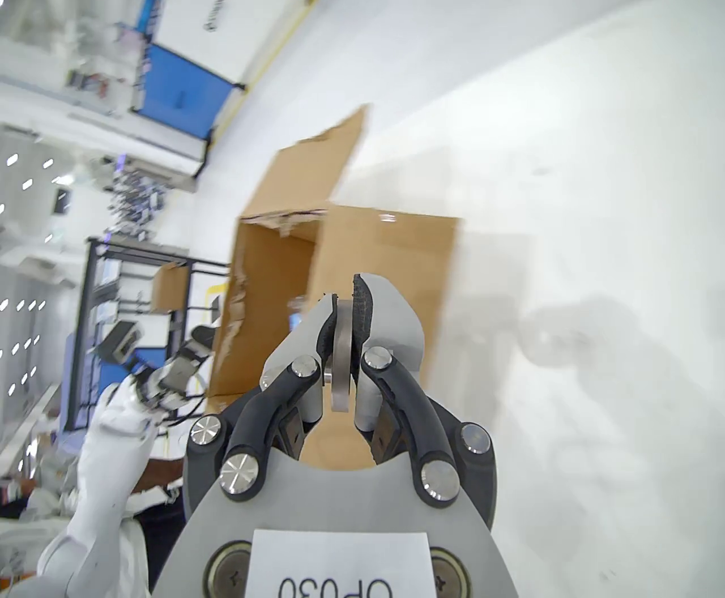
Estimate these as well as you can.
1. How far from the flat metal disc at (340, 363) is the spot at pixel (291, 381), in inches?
Roughly 1.0 inches
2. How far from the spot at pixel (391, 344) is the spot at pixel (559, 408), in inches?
Roughly 9.4 inches
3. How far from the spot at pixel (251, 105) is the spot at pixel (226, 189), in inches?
Roughly 37.4 inches
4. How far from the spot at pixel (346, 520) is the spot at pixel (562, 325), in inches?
Roughly 10.5 inches
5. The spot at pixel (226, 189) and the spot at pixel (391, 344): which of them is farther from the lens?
The spot at pixel (226, 189)
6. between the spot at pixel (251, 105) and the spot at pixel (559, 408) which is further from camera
The spot at pixel (251, 105)
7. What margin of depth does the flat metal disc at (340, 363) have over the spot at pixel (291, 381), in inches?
Roughly 0.9 inches
